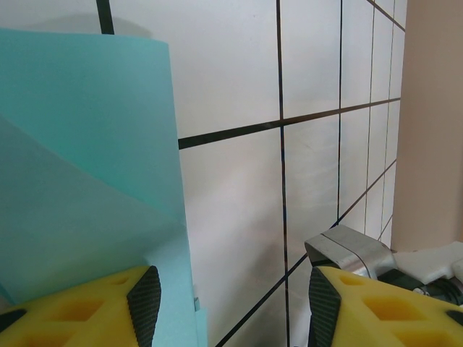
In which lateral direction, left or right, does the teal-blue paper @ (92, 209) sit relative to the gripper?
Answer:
left
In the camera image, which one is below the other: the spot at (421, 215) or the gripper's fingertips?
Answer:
the gripper's fingertips
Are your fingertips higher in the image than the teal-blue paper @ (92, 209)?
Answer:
no
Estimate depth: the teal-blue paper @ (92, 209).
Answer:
approx. 7.8 centimetres
